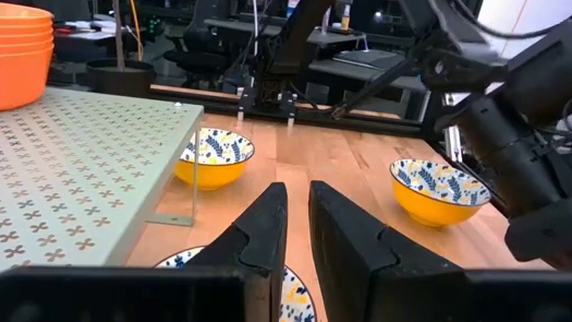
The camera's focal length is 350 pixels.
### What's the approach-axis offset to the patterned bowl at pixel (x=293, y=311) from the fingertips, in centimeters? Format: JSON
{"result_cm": 8.6}

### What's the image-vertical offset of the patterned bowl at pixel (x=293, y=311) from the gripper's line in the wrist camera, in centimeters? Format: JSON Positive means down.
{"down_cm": 13.6}

